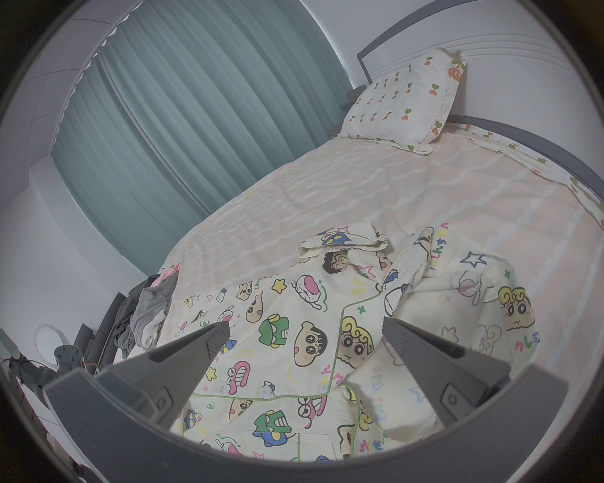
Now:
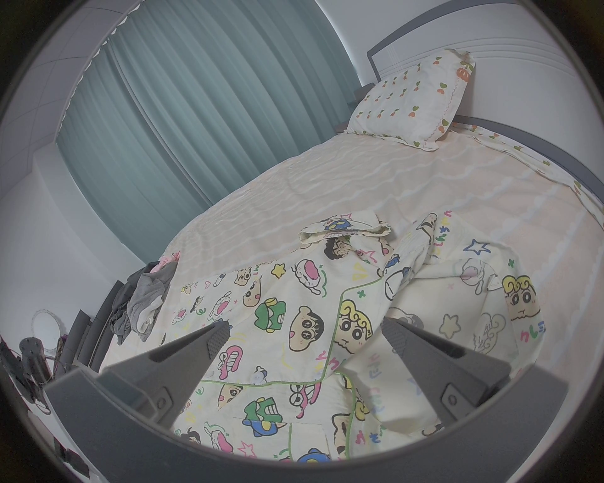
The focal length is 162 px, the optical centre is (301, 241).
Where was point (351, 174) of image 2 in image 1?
[346, 182]
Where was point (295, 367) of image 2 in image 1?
[301, 381]
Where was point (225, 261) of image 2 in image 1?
[226, 275]
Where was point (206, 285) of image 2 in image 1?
[208, 298]
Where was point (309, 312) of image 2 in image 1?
[311, 327]
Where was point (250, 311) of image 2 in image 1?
[253, 327]
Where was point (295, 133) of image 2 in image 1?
[289, 139]
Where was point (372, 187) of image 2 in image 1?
[368, 196]
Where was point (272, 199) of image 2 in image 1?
[269, 209]
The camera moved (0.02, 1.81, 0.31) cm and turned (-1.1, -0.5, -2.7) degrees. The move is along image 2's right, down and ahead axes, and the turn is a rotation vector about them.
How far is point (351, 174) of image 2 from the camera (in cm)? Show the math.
Same point in image 1: (346, 182)
Lens distortion: small
Without the rotation = (346, 182) rotated by (1.1, 0.5, 2.7) degrees = (351, 181)
Shift in y = 181 − 174 = 7 px, too small to triangulate
Depth by eye ≈ 41.3 cm
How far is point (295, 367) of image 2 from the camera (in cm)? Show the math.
Same point in image 1: (301, 381)
Lens distortion: too large to triangulate
Depth by eye ≈ 13.9 cm
